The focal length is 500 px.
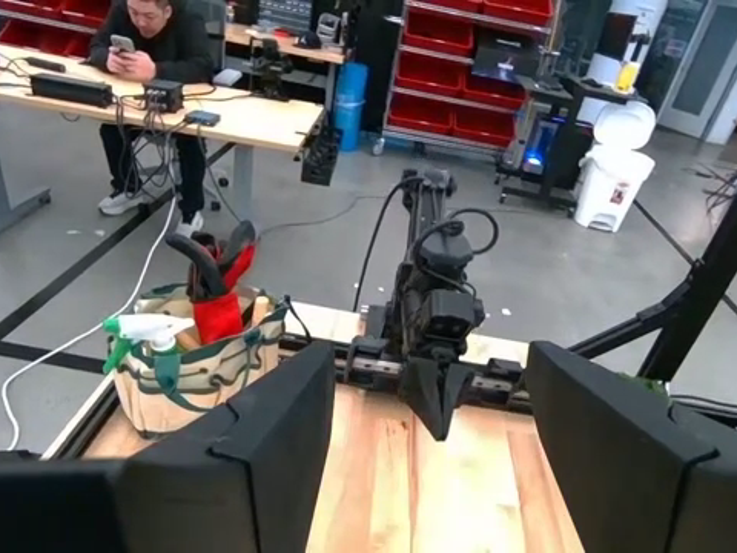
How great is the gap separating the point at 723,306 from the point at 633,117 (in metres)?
1.429

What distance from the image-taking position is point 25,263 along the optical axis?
2326 millimetres

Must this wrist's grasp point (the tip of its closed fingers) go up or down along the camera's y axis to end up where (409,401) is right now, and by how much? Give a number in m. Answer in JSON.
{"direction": "down", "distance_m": 0.108}

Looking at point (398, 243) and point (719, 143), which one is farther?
point (719, 143)

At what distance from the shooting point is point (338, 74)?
13.925ft

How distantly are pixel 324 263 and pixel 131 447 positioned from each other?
2.187 meters

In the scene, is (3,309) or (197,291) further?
(3,309)

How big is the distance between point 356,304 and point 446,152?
9.150ft

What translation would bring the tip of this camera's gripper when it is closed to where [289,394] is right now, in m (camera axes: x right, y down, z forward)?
(-0.027, -0.001, -0.030)

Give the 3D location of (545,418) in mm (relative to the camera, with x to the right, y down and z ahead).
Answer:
(34, 27, 94)

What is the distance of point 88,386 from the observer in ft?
5.737

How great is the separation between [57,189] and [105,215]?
0.449 m

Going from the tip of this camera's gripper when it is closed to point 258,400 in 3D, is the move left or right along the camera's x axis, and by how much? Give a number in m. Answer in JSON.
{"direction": "left", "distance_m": 0.032}

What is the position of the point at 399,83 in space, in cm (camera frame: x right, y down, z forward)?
(27.8, -166.9, 430.6)

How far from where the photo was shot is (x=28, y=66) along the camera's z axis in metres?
2.120

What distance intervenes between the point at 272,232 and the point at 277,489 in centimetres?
297.8

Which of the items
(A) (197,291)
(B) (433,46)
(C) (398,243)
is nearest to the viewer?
(A) (197,291)

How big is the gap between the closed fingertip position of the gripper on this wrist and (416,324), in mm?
420

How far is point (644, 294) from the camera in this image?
3.042 m

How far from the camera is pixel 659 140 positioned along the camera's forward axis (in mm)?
5579

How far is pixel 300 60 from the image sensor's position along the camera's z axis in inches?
168.65

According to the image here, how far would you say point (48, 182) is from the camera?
306.7 centimetres

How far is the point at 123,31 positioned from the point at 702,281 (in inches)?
103.96

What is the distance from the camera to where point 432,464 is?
647 millimetres

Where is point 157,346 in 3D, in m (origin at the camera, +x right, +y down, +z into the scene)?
(-0.230, 0.077, 0.551)

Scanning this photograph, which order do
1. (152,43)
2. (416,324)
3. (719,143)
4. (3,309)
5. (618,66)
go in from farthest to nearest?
(719,143)
(618,66)
(152,43)
(3,309)
(416,324)

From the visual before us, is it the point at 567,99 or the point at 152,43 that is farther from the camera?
the point at 567,99
